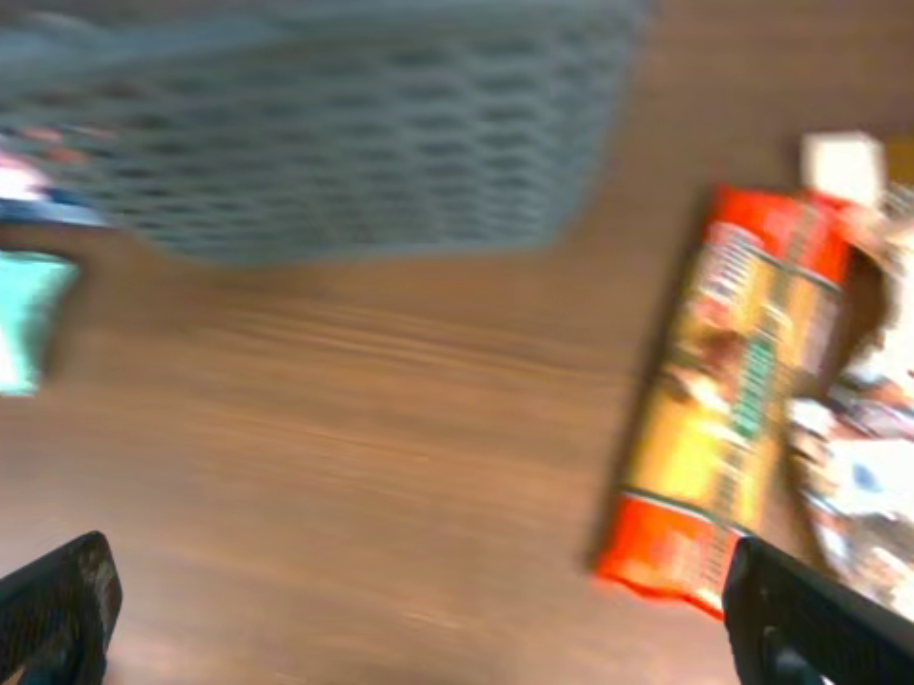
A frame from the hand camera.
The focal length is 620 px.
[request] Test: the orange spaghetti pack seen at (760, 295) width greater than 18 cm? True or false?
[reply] false
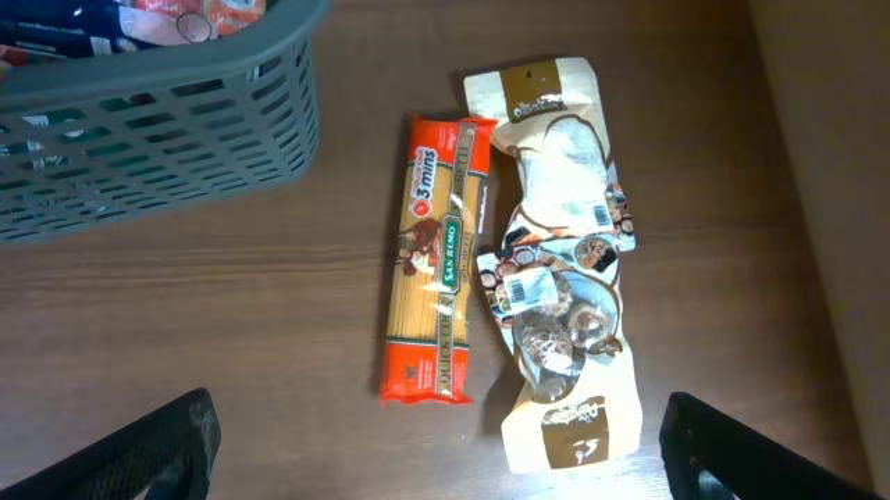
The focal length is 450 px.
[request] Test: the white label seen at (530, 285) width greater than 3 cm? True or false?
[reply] true
